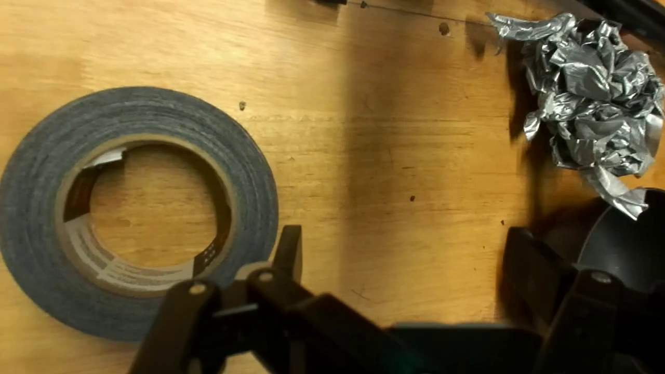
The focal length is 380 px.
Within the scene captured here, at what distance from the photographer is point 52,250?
0.584ft

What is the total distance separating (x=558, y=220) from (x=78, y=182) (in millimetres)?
342

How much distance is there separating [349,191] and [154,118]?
5.48 inches

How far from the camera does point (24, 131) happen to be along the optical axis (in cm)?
21.0

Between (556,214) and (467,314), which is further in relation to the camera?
(556,214)

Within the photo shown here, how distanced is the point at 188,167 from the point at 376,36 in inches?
6.34

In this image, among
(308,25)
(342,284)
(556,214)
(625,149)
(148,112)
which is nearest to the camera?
(148,112)

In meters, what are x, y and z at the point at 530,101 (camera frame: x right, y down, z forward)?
(0.170, -0.076, 0.330)

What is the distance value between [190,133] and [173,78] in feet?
0.200

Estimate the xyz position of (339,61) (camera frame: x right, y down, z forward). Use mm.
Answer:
(4, -90, 269)

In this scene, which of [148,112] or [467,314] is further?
[467,314]

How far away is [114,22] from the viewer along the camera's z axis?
0.221 metres

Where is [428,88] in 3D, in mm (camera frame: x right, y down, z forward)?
(73, -78, 295)

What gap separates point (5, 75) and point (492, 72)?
12.89 inches

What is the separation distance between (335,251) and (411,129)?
10.9cm

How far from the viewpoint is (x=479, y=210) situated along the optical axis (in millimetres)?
319

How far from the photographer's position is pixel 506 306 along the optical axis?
1.100ft

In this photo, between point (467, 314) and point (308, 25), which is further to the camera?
point (467, 314)

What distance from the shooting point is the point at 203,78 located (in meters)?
0.240

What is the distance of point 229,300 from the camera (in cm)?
11.2

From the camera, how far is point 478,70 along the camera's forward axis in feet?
1.015

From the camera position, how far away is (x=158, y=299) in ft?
0.639

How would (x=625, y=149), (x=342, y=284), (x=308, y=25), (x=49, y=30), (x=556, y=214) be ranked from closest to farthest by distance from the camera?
(x=49, y=30)
(x=308, y=25)
(x=342, y=284)
(x=625, y=149)
(x=556, y=214)
